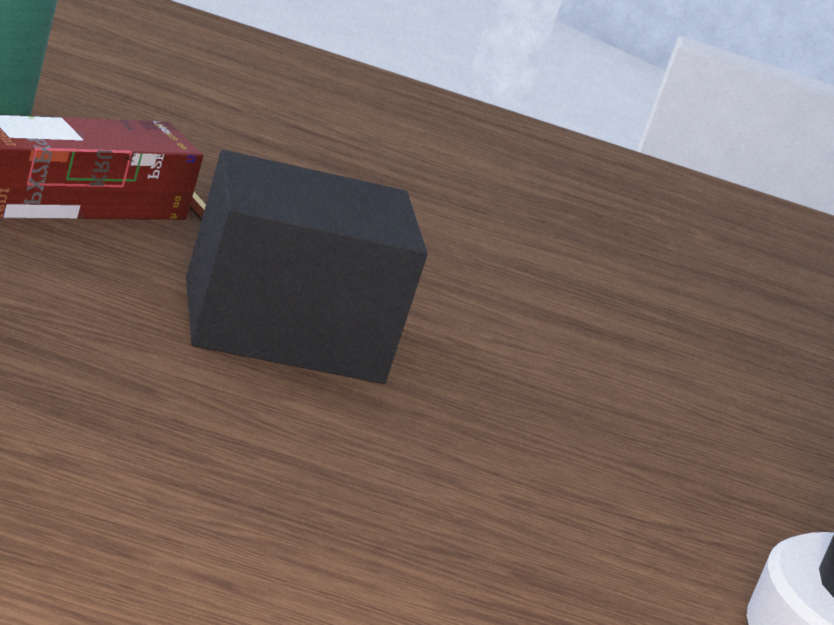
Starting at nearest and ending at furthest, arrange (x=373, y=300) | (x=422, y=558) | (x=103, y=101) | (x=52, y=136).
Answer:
(x=422, y=558), (x=373, y=300), (x=52, y=136), (x=103, y=101)

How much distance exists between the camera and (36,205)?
1096 millimetres

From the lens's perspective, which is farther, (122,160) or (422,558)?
(122,160)

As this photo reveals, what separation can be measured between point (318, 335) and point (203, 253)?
7.3cm

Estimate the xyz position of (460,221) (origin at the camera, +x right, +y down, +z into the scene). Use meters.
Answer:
(0.026, -0.056, 1.276)

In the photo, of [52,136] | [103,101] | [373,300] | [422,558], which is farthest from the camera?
[103,101]

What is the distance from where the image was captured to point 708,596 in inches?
37.35

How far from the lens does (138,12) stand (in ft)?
4.77

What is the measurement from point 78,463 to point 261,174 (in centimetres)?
21.2

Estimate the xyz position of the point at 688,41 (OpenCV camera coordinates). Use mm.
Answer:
(318, -318, 2428)

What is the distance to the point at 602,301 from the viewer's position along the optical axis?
4.029 ft

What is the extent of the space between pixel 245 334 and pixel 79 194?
0.15 m

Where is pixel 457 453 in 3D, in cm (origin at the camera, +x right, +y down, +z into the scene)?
(2.0, 6.8, 100.2)

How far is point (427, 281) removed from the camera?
1179mm

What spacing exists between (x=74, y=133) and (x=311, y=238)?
0.18 meters

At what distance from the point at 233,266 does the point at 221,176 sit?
5.8cm

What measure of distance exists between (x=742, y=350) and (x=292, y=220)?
0.34 metres

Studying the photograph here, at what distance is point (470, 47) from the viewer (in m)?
4.30

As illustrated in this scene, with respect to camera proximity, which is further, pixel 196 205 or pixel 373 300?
pixel 196 205

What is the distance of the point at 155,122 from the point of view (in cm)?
116.0

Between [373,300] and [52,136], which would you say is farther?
[52,136]

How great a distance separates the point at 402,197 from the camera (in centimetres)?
107.1

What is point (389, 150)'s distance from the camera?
1353mm
